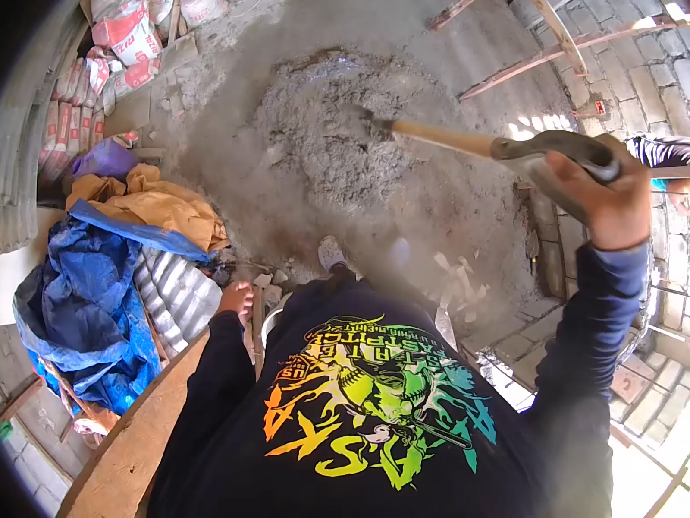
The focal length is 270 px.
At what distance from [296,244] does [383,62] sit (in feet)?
3.827

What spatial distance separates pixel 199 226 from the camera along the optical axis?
113.4cm

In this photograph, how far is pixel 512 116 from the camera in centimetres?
132.7

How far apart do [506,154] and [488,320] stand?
148.9 cm

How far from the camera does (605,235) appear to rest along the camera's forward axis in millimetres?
131

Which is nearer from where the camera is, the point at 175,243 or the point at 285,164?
the point at 175,243

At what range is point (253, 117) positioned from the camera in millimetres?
1218

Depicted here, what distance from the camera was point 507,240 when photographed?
1.438 meters

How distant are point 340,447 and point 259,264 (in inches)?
51.58

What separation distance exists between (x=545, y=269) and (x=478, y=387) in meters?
1.700

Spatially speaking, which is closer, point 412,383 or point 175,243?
point 412,383

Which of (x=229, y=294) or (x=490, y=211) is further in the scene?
(x=490, y=211)

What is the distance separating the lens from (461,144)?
0.433 meters

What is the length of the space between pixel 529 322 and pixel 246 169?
1846 millimetres

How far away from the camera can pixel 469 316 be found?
1474 mm

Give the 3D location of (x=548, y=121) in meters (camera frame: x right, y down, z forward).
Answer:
(1.440, -1.027, 1.308)

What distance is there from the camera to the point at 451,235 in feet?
4.664

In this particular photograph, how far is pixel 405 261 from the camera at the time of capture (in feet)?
4.653

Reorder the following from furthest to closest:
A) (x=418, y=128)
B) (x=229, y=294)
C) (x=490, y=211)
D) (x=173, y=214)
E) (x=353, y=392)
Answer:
(x=490, y=211), (x=173, y=214), (x=229, y=294), (x=418, y=128), (x=353, y=392)

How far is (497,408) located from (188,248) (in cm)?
120.1

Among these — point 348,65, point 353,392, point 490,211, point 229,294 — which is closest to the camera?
point 353,392

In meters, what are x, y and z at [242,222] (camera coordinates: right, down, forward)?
(-0.554, -0.197, 1.354)

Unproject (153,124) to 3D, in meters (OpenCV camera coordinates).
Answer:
(-1.248, -0.849, 1.199)
